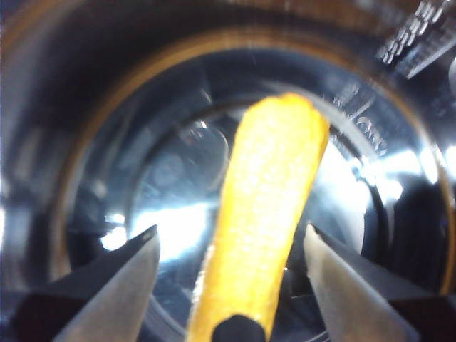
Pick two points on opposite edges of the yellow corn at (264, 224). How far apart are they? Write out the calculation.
True size: about 3.1 cm
Edge pixels: (218, 211), (294, 233)
Size in pixels = sqrt((294 - 218)^2 + (233 - 211)^2) = 79 px
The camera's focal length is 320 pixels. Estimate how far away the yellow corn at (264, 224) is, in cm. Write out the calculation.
Distance from the camera = focal length * true size / size in pixels = 320 * 3.1 / 79 = 12.6 cm
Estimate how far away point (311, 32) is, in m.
0.152
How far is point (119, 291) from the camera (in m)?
0.093
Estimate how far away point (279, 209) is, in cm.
12.2
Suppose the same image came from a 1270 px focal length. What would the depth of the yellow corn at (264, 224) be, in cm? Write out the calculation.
Distance from the camera = focal length * true size / size in pixels = 1270 * 3.1 / 79 = 49.8 cm
